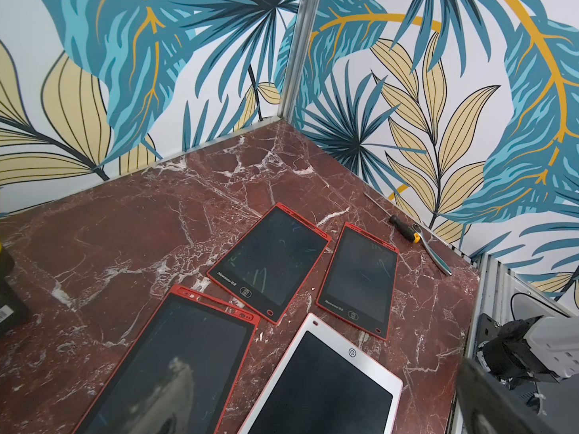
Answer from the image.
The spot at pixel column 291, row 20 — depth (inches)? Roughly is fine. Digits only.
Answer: 28
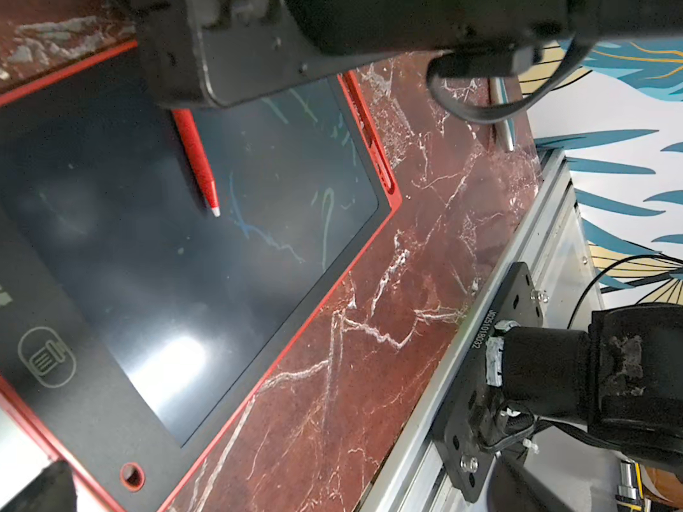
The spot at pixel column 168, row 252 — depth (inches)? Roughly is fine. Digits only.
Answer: 6
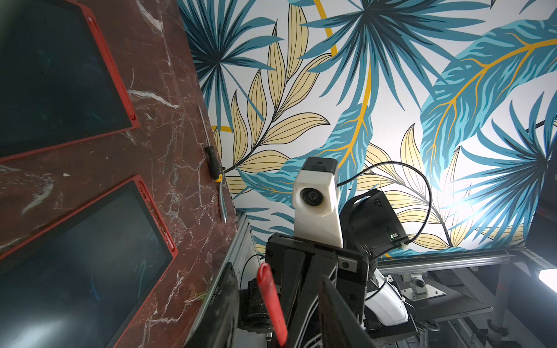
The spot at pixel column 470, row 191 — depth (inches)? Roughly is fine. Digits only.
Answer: 24
